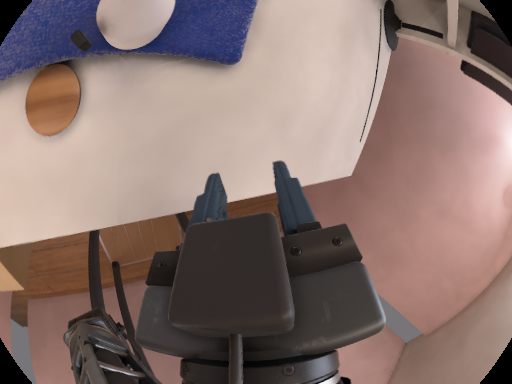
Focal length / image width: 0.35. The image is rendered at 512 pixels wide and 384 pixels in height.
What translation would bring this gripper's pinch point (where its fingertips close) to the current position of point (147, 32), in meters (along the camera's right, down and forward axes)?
(-0.092, -0.135, -0.065)

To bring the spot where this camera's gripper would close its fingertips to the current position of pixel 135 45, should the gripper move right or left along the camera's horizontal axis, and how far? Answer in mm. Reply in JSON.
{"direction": "left", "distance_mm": 123}

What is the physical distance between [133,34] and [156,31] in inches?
1.09

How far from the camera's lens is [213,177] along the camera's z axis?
0.144 m

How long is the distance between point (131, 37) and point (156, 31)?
0.028m

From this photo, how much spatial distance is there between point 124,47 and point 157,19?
62 mm

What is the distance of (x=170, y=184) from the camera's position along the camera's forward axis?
301 millimetres

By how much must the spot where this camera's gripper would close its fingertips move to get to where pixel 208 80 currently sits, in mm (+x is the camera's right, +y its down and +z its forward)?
(-70, -168, 82)

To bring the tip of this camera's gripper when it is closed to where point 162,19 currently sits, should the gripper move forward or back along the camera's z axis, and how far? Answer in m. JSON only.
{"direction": "back", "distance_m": 0.068}

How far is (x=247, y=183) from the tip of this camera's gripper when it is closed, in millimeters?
268

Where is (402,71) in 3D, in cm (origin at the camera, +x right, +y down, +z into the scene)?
(120.6, -99.2, 85.8)

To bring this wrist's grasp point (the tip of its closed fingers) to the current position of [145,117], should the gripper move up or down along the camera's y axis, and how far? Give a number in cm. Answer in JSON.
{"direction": "up", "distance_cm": 10.0}

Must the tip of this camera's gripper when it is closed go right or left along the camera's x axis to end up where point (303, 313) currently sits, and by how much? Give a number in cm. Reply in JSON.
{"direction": "right", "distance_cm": 2.2}

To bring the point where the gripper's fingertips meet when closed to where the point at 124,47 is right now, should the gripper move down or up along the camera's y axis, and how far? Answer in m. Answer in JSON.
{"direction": "up", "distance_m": 0.147}

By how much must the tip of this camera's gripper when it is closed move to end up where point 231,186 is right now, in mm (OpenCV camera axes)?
(-49, -2, 241)

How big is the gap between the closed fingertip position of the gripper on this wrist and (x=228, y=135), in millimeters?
196

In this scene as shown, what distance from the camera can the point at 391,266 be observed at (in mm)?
1210

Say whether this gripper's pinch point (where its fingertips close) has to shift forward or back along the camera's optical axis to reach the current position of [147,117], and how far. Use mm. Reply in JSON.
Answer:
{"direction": "forward", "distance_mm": 57}

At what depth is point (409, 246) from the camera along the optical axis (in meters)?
1.074

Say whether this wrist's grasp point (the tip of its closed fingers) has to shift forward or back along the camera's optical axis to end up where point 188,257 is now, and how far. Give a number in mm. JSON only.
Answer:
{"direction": "back", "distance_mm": 111}
